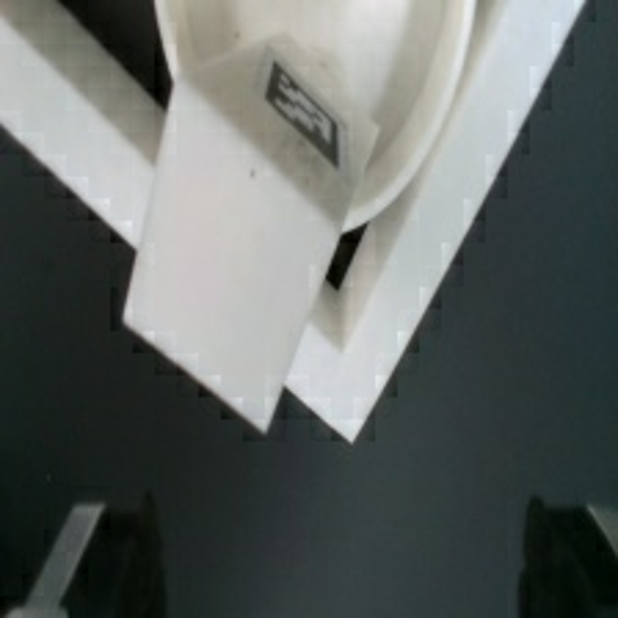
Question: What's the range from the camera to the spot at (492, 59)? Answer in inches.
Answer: Around 5.5 inches.

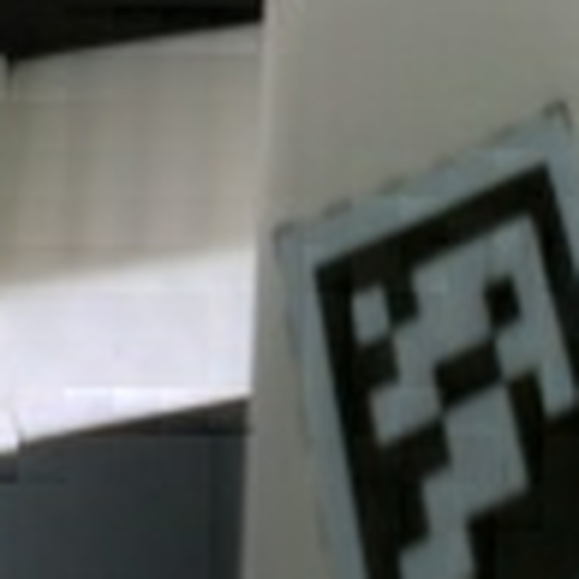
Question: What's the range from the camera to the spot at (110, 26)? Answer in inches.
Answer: Around 6.5 inches.

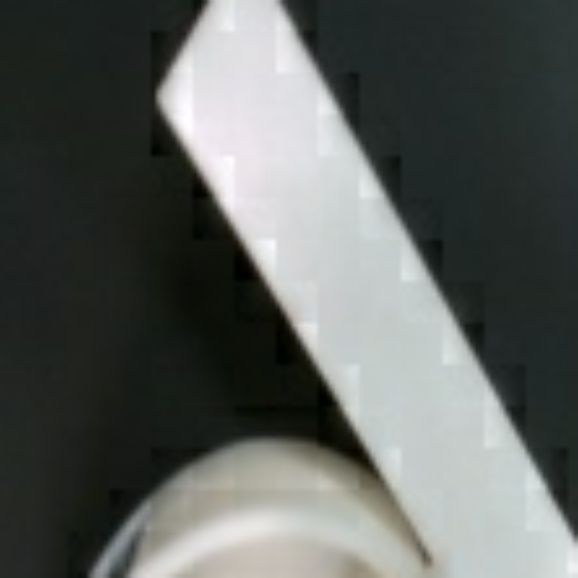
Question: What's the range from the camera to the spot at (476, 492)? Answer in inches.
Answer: Around 5.6 inches.

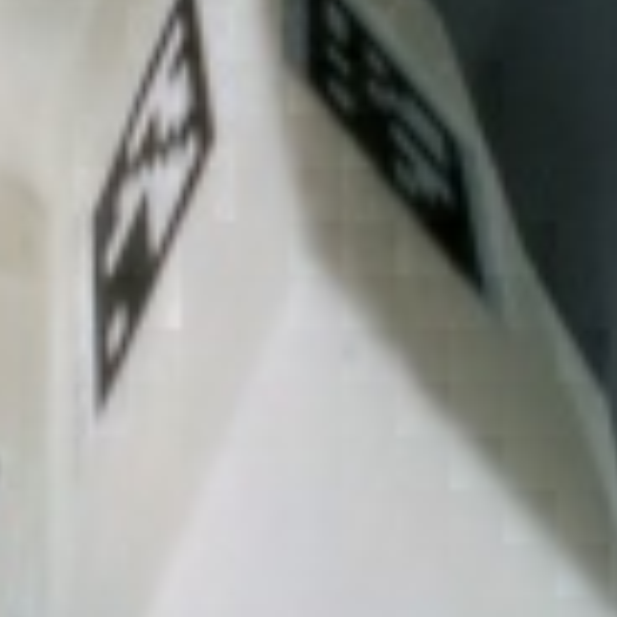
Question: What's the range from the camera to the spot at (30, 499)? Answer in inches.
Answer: Around 5.1 inches.

